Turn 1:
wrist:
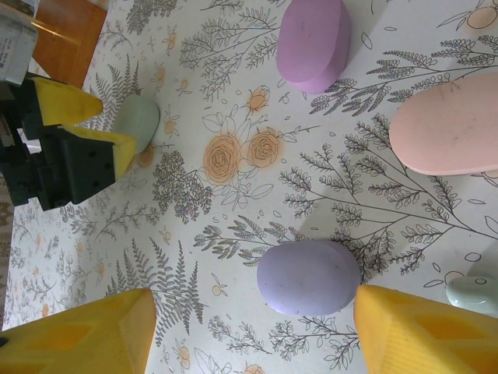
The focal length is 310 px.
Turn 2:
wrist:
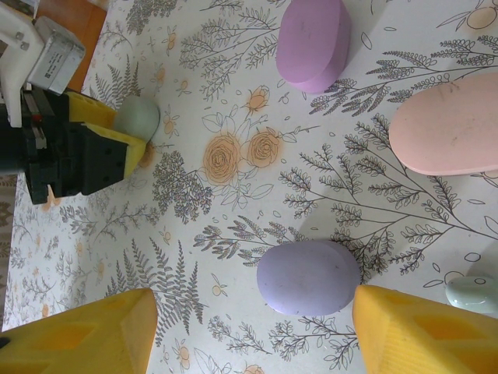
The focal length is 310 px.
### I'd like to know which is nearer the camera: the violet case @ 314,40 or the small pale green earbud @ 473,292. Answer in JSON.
{"value": "small pale green earbud"}

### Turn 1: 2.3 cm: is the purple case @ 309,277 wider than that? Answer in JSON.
{"value": true}

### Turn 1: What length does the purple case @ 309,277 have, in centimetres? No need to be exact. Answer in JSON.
{"value_cm": 6}

